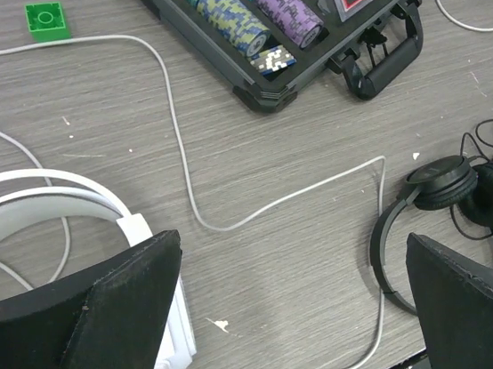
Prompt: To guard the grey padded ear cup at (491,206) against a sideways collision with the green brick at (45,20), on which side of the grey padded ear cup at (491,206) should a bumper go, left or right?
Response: left

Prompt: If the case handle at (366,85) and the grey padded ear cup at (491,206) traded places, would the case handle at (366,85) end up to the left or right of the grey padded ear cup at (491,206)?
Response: right

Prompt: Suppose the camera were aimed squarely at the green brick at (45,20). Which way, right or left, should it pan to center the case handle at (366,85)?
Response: right

